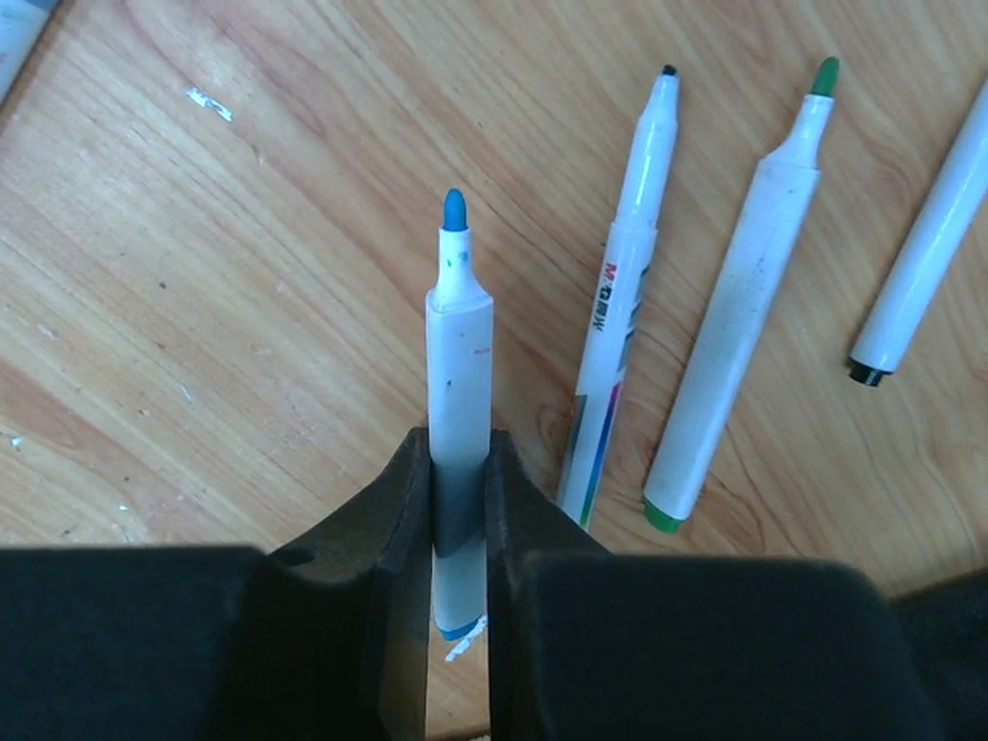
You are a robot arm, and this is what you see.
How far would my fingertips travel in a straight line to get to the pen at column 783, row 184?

The pen at column 783, row 184 lies roughly 92 mm from the fingertips.

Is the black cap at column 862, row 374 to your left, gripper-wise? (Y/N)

N.

